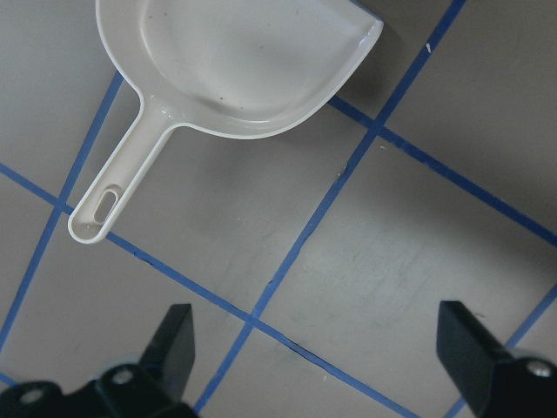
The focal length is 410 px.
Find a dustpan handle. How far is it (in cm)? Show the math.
Pixel: (113, 187)
Opposite edges: (79, 240), (164, 106)
Apparent size = sqrt((164 - 79)^2 + (240 - 106)^2) = 159 px
True size: about 12.8 cm
Depth = focal length * true size / apparent size = 410 * 12.8 / 159 = 33.0 cm
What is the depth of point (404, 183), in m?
0.391
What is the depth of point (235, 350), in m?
0.448
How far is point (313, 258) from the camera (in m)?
0.416
